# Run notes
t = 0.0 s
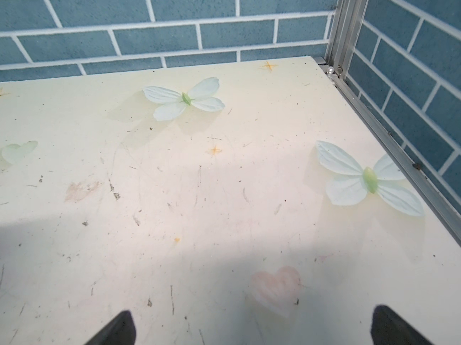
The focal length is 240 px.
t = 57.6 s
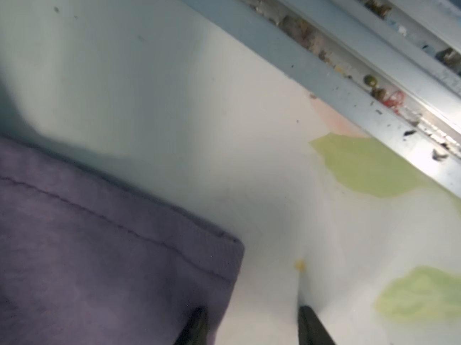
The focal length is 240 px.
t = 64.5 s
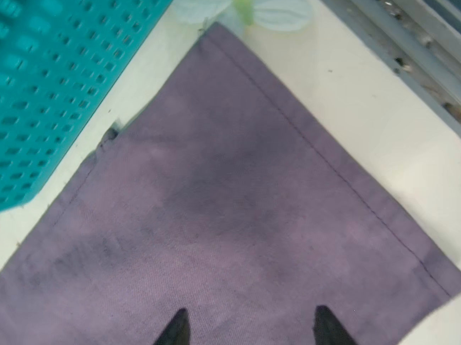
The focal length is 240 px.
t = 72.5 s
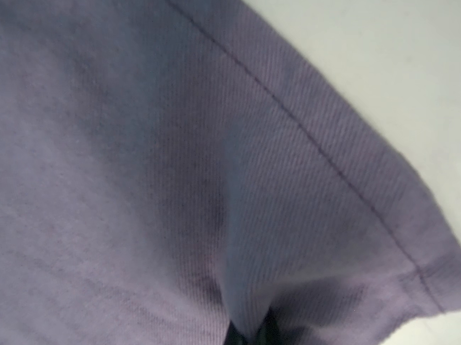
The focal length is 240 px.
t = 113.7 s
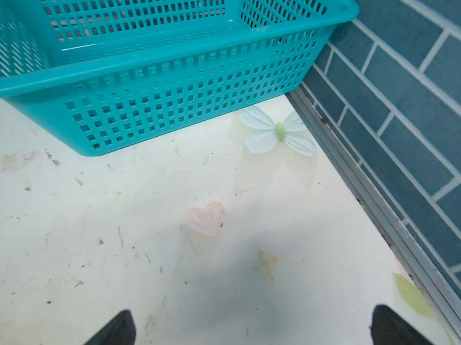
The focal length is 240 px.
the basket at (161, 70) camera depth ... 19.3 centimetres
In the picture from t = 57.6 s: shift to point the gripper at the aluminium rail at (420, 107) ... 7.4 centimetres right; 6.8 centimetres up
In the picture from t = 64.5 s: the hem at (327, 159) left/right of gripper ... right
